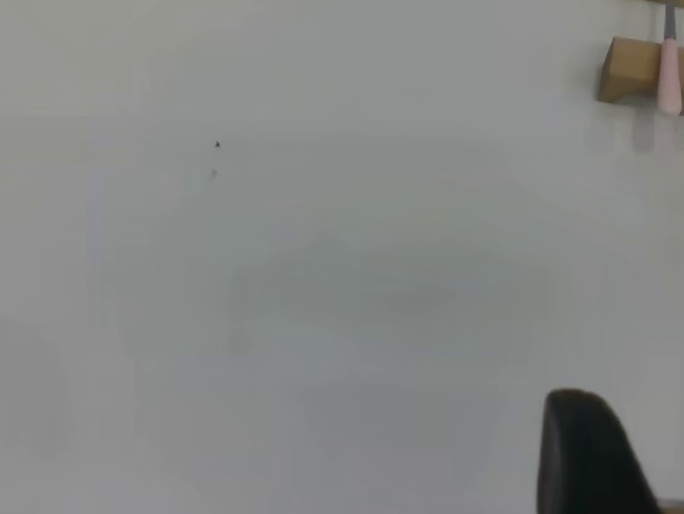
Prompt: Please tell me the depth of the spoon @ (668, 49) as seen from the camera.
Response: 52.2 centimeters

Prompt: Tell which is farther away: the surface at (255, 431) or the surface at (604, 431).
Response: the surface at (255, 431)

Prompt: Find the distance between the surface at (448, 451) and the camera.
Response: 45.5 centimeters

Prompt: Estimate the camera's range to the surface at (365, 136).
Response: 54.1 centimeters

